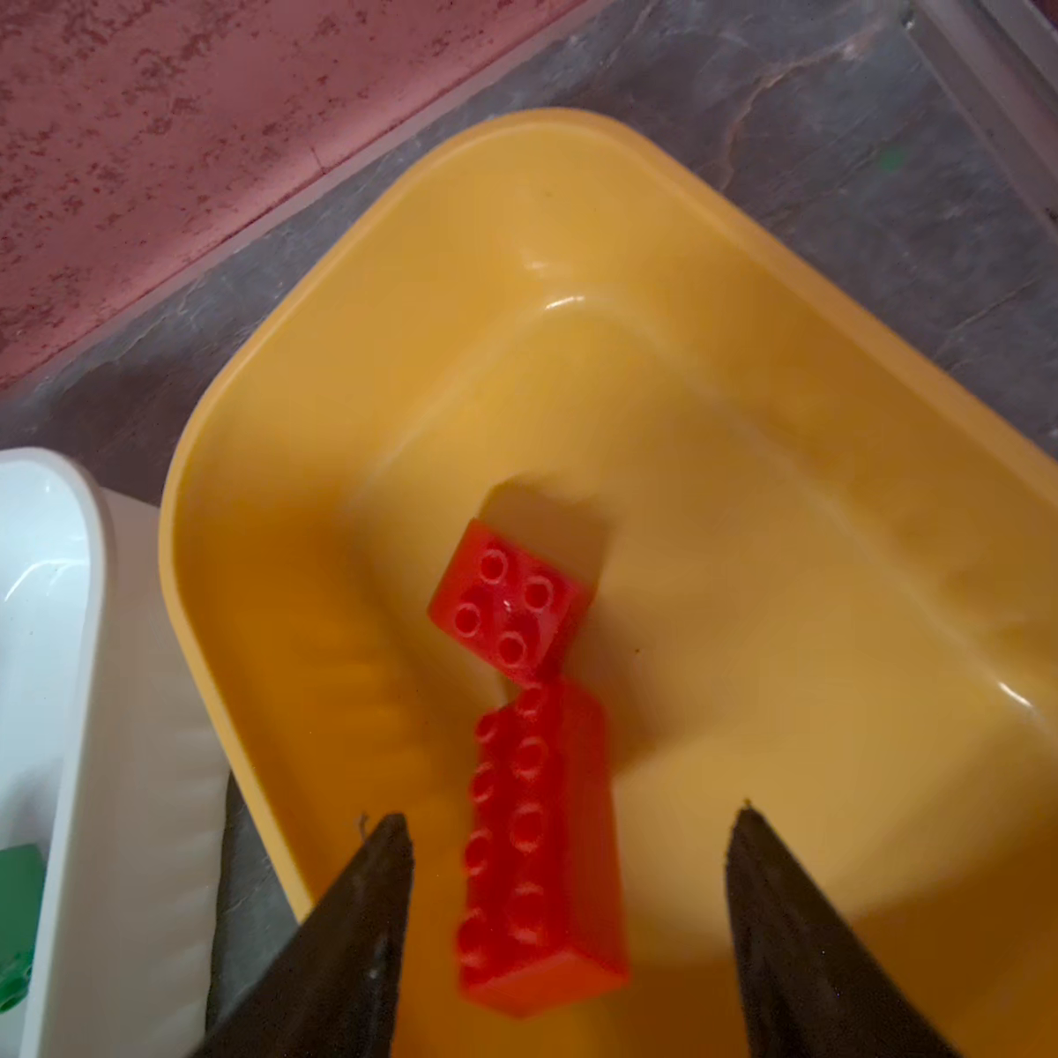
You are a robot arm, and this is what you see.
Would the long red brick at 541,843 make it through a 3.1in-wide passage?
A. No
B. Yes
B
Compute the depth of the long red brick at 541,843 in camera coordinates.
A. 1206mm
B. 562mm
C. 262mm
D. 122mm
D
